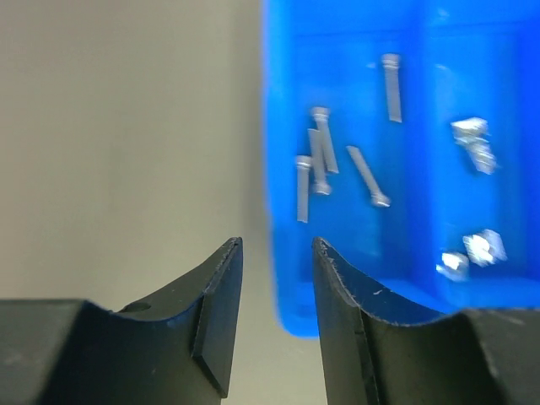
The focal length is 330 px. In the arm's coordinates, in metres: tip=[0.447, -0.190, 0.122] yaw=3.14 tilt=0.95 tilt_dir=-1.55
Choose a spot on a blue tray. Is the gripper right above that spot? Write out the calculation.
Blue tray: pixel (469, 54)
Going straight down, the gripper lands at: (277, 243)
Error right in the picture ≈ 0.138 m
Error up in the picture ≈ 0.133 m
Picture right, in the arm's axes = (cos(yaw), sin(yaw)) = (cos(3.14), sin(3.14)) = (-1.000, 0.002)
Picture up, in the arm's axes = (-sin(yaw), cos(yaw)) = (-0.002, -1.000)
Move = error right × picture right + error up × picture up = 0.138 × (-1.000, 0.002) + 0.133 × (-0.002, -1.000) = (-0.138, -0.133) m
Target = tip + move = (0.447, -0.190) + (-0.138, -0.133) = (0.309, -0.323) m
Distance to move = √((-0.138)² + (-0.133)²) = 0.192 m
Lined up (within 0.02 m)? 0.192 ≥ 0.02, so no
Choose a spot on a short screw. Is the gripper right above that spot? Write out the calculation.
Short screw: pixel (380, 200)
Going straight down, the gripper lands at: (277, 243)
Error right in the picture ≈ 0.071 m
Error up in the picture ≈ 0.027 m
Picture right, in the arm's axes = (cos(yaw), sin(yaw)) = (cos(3.14), sin(3.14)) = (-1.000, 0.002)
Picture up, in the arm's axes = (-sin(yaw), cos(yaw)) = (-0.002, -1.000)
Move = error right × picture right + error up × picture up = 0.071 × (-1.000, 0.002) + 0.027 × (-0.002, -1.000) = (-0.071, -0.027) m
Target = tip + move = (0.447, -0.190) + (-0.071, -0.027) = (0.376, -0.217) m
Distance to move = √((-0.071)² + (-0.027)²) = 0.076 m
Lined up (within 0.02 m)? 0.076 ≥ 0.02, so no
